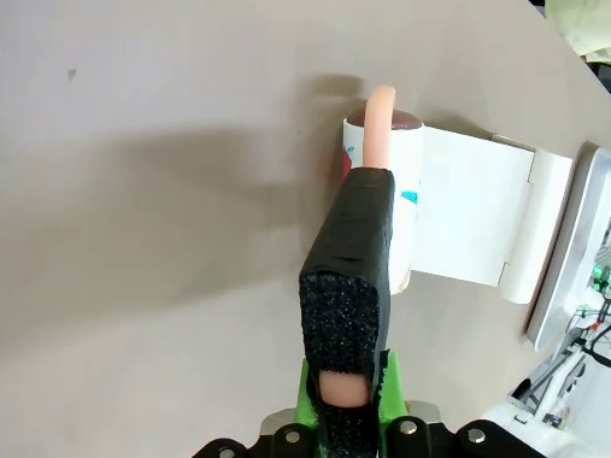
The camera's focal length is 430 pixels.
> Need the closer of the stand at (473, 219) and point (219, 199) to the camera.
point (219, 199)
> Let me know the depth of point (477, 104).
about 32.5cm
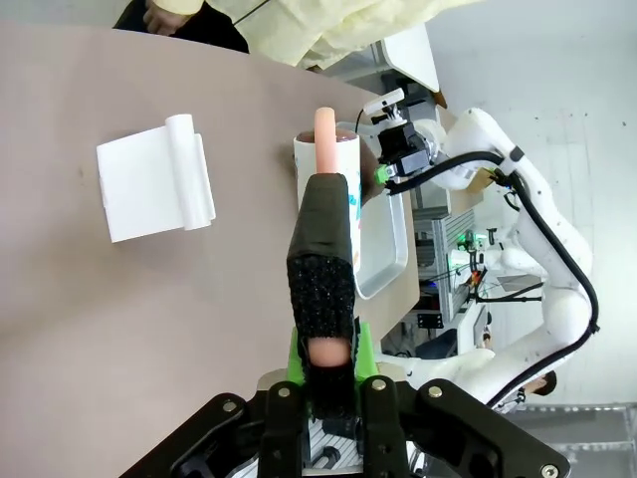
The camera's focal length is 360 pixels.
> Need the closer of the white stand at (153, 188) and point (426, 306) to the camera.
the white stand at (153, 188)
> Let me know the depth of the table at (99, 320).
about 31.1cm
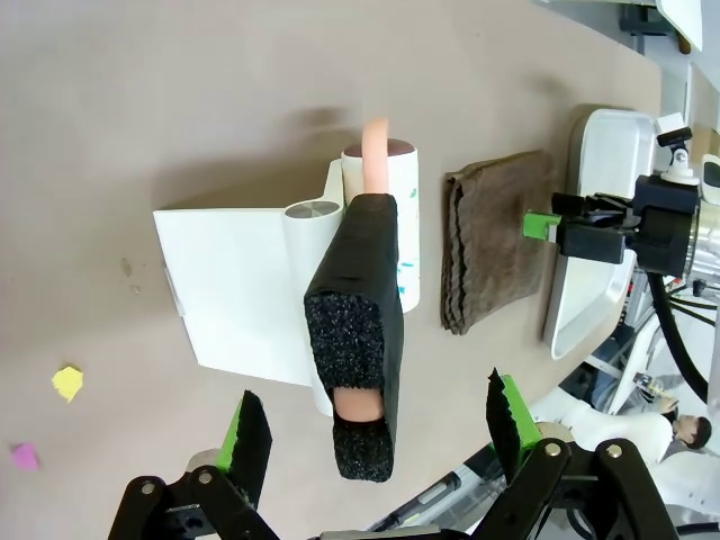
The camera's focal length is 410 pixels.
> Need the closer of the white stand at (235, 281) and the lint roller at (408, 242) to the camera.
the white stand
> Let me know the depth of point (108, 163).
about 17.0cm
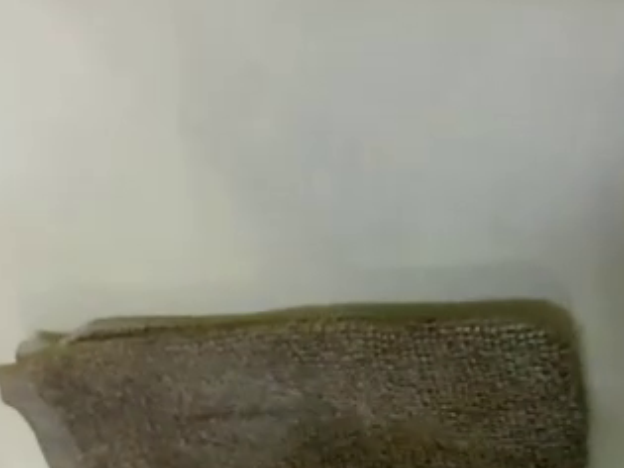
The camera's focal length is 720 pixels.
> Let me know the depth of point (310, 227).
about 16.1cm
